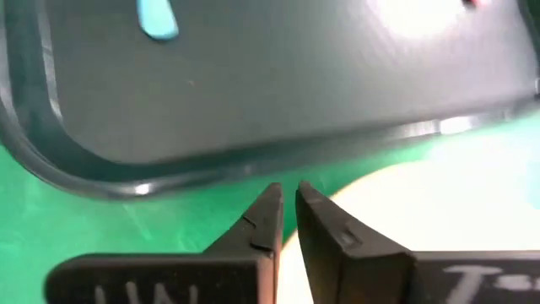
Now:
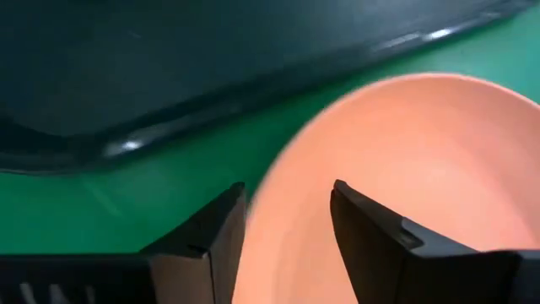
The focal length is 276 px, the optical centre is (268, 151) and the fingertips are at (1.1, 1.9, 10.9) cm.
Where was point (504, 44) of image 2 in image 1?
[505, 140]
